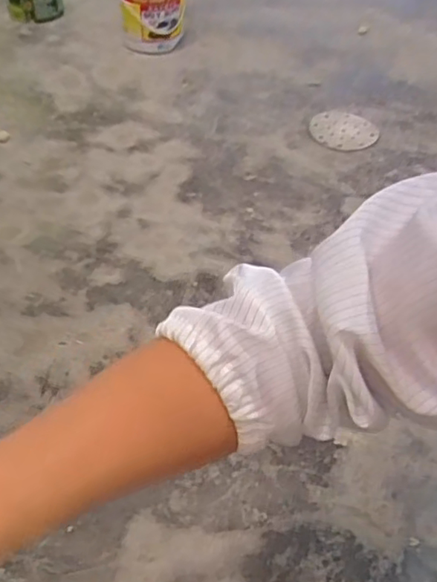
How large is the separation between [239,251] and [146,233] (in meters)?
0.173

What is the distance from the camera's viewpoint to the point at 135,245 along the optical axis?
102.4 centimetres

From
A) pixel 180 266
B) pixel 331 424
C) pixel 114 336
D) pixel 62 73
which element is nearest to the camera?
pixel 331 424

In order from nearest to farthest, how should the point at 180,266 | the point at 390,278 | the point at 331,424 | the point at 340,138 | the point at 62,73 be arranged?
the point at 390,278 < the point at 331,424 < the point at 180,266 < the point at 340,138 < the point at 62,73

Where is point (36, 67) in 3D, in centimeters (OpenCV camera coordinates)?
(-45.2, -54.6, 145.7)

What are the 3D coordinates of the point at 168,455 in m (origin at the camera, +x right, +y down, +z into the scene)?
(-0.028, 0.093, 0.313)

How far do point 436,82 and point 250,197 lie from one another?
0.645 meters

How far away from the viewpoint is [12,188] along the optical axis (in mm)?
1113

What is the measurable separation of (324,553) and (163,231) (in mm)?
621

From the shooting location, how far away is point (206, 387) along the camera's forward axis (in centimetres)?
31.9

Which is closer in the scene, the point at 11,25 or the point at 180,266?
the point at 180,266

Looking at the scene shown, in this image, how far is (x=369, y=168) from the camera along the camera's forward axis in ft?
4.055

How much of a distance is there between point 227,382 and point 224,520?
0.418m

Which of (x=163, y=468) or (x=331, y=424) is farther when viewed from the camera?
(x=331, y=424)

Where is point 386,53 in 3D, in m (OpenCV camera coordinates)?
(0.426, -0.604, 1.570)

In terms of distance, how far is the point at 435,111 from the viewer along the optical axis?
1.352 meters

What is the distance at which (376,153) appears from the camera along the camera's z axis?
4.131ft

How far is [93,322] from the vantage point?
0.885 m

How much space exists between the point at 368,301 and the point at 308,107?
46.00 inches

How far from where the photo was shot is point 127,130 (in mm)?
1278

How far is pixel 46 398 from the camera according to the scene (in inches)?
30.94

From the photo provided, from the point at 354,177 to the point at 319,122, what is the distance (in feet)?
0.605

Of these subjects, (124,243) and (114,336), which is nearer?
(114,336)
